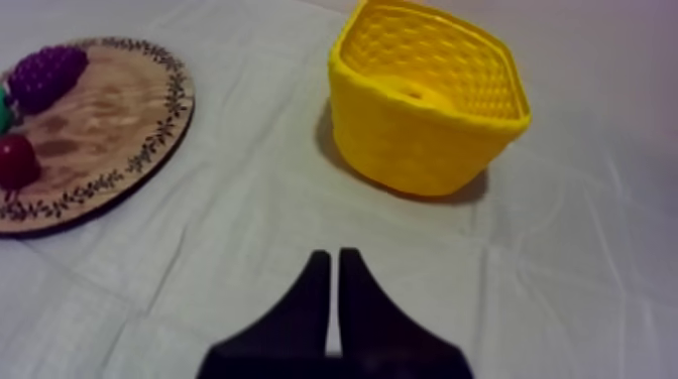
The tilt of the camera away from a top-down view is 42°.
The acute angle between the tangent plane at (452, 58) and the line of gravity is 8°.
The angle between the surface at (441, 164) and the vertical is 6°.
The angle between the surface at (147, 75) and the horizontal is 8°.
